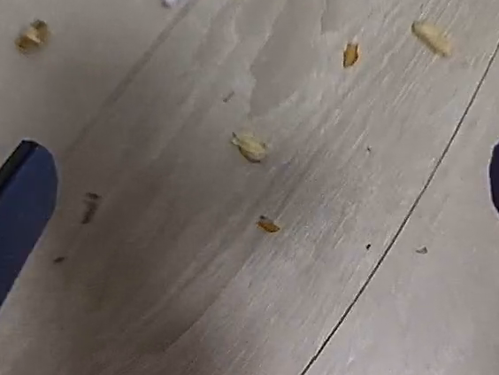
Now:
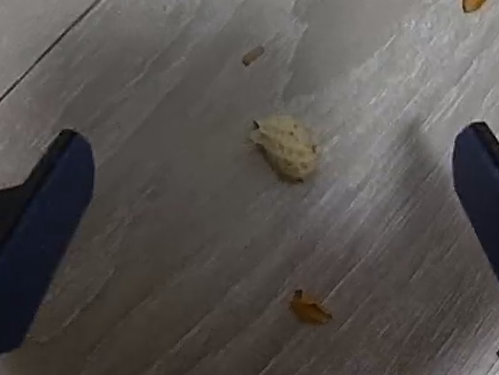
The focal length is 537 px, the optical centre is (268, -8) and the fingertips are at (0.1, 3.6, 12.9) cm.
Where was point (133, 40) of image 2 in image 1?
[162, 90]
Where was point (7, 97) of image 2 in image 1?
[90, 128]
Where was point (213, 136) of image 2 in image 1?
[212, 141]
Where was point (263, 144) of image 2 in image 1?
[238, 144]
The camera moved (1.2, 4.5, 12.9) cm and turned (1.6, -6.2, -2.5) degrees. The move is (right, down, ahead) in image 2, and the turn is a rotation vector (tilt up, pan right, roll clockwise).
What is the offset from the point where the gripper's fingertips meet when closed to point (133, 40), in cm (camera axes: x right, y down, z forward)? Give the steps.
In image 1: (162, 90)
Lens distortion: small
With the camera's turn undone = (162, 90) rotated by (-1.6, 6.2, 2.5) degrees = (216, 100)
Disparity in x = 216 - 133 = 83 px
Pixels from centre = 216 - 268 = -52 px
Depth = (focal length × move right - pixels from centre × move ahead) / disparity = (537 × 1.2 - (-52) × 12.9) / 83 = (644.4 - (-670.8)) / 83 = 1315.2 / 83 = 15.8 cm
Right of the camera = (x - centre x) × depth / focal length = (133 - 268) × 15.8 / 537 = -4.0 cm
Down from the camera = (y - centre y) × depth / focal length = (40 - (-8)) × 15.8 / 537 = 1.4 cm
Offset = (right, down, depth) - fingertips = (-4.0, 1.4, 15.8) - (0.1, 3.6, 12.9) = (-4.1, -2.2, 2.9) cm
Between the fingers? no
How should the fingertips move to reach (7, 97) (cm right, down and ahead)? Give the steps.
In image 1: (90, 128)
Lens distortion: large, but it has little effect on this depth
With the camera's turn undone = (90, 128) rotated by (-1.6, 6.2, 2.5) degrees = (146, 133)
Disparity in x = 146 - 7 = 139 px
Pixels from centre = 146 - 268 = -122 px
Depth = (focal length × move right - pixels from centre × move ahead) / disparity = (537 × 1.2 - (-122) × 12.9) / 139 = (644.4 - (-1573.8)) / 139 = 2218.2 / 139 = 16.0 cm
Right of the camera ≈ -8.6 cm
Down from the camera ≈ 3.4 cm
Offset = (right, down, depth) - fingertips = (-8.6, 3.4, 16.0) - (0.1, 3.6, 12.9) = (-8.7, -0.2, 3.1) cm
Between the fingers? no
